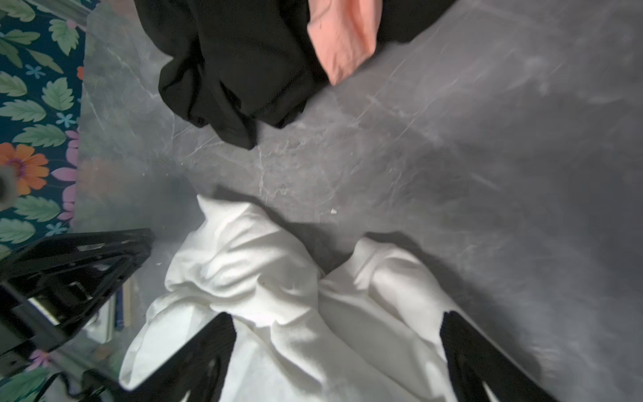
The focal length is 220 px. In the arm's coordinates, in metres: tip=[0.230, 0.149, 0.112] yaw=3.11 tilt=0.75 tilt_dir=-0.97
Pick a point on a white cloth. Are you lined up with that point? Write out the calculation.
White cloth: pixel (309, 360)
Where the gripper would land if lowered vertically: (385, 280)
Offset right in the image ≈ -0.035 m
Offset up in the image ≈ -0.038 m
Image right, in the arm's axes = (cos(yaw), sin(yaw)) = (cos(3.11), sin(3.11)) = (-1.000, 0.032)
Image up, in the arm's axes = (-sin(yaw), cos(yaw)) = (-0.032, -1.000)
Move = offset right × image right + offset up × image up = -0.035 × (-1.000, 0.032) + (-0.038) × (-0.032, -1.000) = (0.036, 0.037) m
New position = tip + move = (0.230, 0.149) + (0.036, 0.037) = (0.266, 0.186) m
Distance to move = √(0.036² + 0.037²) = 0.052 m
Lined up (within 0.02 m)? 0.052 ≥ 0.02, so no
